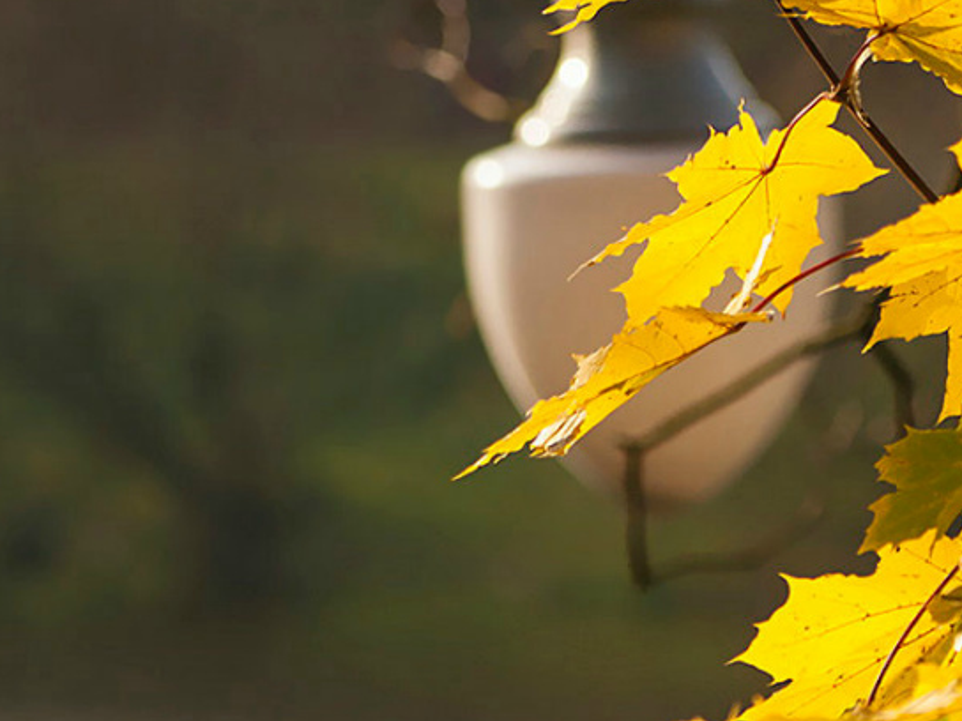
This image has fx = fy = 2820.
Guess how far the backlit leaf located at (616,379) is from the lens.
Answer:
984 millimeters
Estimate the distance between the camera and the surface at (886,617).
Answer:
1005 millimeters
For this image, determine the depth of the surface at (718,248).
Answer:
1041 millimeters
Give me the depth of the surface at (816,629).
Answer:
1002 millimeters
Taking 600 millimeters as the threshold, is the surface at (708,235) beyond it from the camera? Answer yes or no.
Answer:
yes
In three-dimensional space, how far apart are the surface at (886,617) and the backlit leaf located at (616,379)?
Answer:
130 millimeters
